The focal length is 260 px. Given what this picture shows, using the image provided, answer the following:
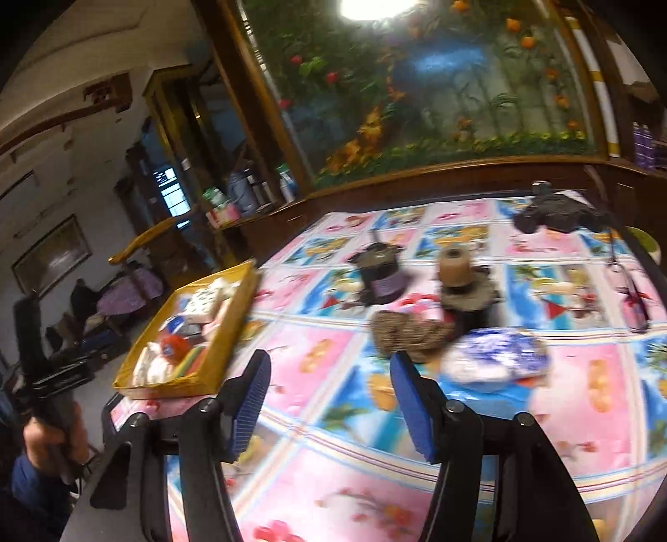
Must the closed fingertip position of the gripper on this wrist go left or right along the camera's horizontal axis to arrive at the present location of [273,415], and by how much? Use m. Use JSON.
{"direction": "left", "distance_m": 0.059}

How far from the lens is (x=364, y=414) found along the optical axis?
8.01 inches

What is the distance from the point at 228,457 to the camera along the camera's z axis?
0.061 metres

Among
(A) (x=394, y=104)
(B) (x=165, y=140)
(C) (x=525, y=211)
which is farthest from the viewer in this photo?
(B) (x=165, y=140)

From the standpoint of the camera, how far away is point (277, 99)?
51.73 inches

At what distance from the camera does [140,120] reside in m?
2.145

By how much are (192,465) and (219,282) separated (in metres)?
0.470

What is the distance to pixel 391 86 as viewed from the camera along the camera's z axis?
0.980 metres

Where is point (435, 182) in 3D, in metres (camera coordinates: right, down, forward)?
(0.530, -0.526, 1.132)

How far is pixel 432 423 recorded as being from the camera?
2.58 inches

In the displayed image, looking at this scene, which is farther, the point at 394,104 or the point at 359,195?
the point at 359,195

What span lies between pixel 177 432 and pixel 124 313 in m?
3.963

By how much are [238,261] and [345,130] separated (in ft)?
5.157

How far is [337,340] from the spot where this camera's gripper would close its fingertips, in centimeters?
17.8

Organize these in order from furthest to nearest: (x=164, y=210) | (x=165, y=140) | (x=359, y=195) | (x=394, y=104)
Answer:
(x=164, y=210)
(x=165, y=140)
(x=359, y=195)
(x=394, y=104)

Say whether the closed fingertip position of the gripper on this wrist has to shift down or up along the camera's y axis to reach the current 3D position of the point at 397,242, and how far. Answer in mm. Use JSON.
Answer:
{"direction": "up", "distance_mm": 124}

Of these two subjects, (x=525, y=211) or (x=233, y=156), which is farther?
(x=233, y=156)

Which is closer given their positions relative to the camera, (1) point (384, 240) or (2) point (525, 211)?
(2) point (525, 211)

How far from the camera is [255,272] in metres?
0.530

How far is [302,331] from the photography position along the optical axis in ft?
1.127

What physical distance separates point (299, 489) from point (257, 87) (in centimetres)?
187.4

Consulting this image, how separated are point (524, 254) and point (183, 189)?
269.1cm

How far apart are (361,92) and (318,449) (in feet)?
4.884

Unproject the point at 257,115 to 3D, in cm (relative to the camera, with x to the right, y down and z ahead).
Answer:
(-51.6, -122.5, 146.7)

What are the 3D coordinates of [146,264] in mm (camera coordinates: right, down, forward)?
(-3323, -416, 3768)

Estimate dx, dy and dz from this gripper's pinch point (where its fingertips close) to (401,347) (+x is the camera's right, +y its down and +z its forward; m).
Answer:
(0.062, 0.016, 0.086)

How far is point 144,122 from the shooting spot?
2.186m
